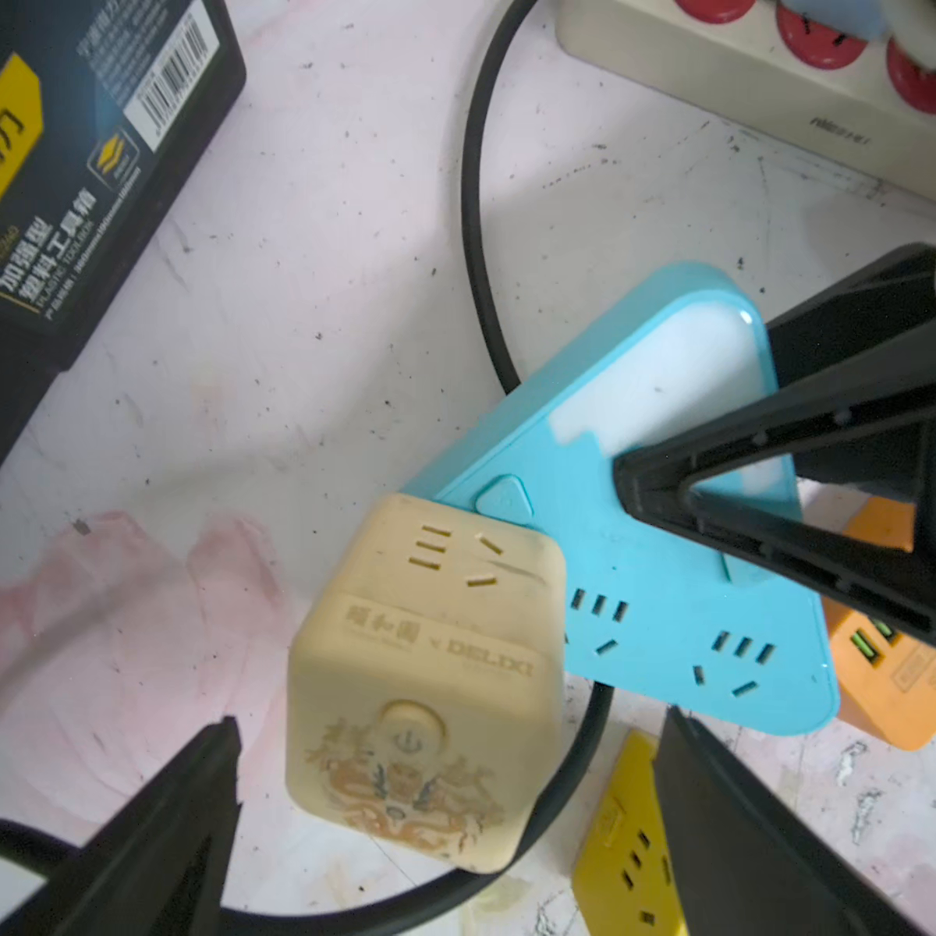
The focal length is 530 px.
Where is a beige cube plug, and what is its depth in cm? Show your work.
Location: (427, 677)
Edges: (301, 629), (561, 721)
Size in the image = sqrt((561 - 301)^2 + (721 - 629)^2) = 276 px
Real size: about 5.4 cm
Distance = focal length * real size / size in the image = 530 * 5.4 / 276 = 10.4 cm
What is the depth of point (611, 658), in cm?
15.9
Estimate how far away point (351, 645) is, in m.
0.104
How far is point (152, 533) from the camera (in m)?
0.195
